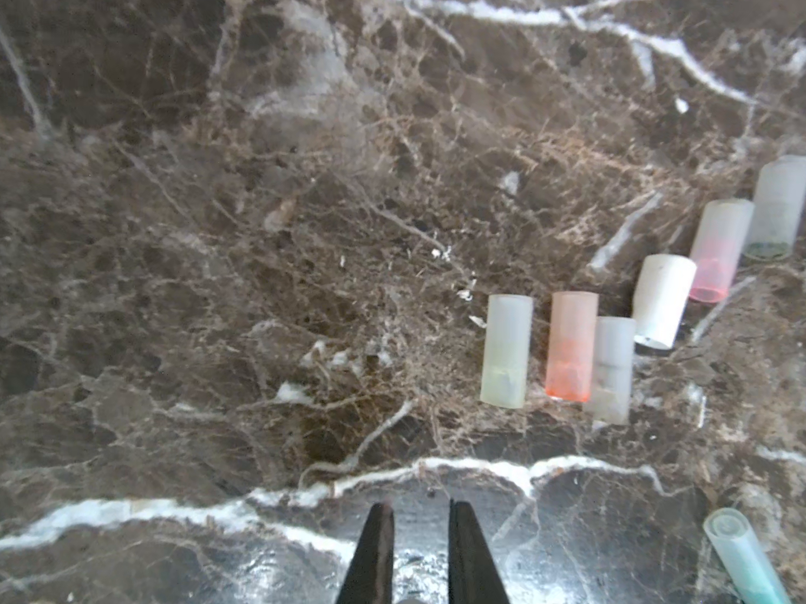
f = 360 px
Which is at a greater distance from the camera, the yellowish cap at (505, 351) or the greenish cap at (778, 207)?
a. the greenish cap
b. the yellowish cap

a.

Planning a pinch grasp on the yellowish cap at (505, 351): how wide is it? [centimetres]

1.5 centimetres

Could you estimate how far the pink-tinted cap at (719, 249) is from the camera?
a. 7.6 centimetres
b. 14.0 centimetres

b.

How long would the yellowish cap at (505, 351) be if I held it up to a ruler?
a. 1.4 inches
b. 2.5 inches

a.

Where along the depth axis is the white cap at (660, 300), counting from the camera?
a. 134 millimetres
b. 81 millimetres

a.

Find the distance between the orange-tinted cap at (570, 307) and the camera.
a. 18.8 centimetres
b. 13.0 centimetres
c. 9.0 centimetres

b.

